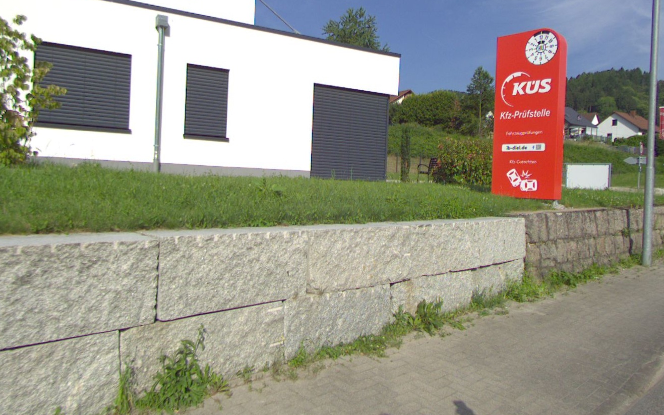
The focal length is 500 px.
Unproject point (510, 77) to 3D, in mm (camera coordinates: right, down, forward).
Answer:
(3406, -2401, 9675)

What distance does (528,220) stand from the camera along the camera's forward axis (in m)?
6.76

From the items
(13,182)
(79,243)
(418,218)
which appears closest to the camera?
(79,243)

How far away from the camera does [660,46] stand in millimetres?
8935

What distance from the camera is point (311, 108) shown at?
1161 centimetres

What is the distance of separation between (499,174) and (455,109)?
72.0 meters

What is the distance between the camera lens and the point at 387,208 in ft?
17.9

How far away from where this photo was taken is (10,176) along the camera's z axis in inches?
169

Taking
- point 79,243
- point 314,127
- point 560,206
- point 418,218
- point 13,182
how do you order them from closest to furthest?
point 79,243 < point 13,182 < point 418,218 < point 560,206 < point 314,127

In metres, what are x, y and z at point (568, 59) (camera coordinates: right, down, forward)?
(4.22, -2.56, 9.11)

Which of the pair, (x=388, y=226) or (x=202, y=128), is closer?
(x=388, y=226)

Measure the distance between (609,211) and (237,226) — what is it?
7.10 metres

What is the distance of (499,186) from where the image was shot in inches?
390

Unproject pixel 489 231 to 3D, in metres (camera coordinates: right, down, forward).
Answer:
(1.83, 0.26, 5.97)

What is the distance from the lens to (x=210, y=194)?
4535 mm

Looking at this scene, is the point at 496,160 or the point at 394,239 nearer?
the point at 394,239

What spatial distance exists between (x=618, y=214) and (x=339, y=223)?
21.5 feet

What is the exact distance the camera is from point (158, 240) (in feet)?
10.0

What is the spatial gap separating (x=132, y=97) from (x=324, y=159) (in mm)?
4553

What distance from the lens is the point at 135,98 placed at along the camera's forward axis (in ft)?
31.4

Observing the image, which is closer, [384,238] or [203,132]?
[384,238]

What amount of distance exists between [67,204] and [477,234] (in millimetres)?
4257

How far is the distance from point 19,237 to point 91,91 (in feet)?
24.3
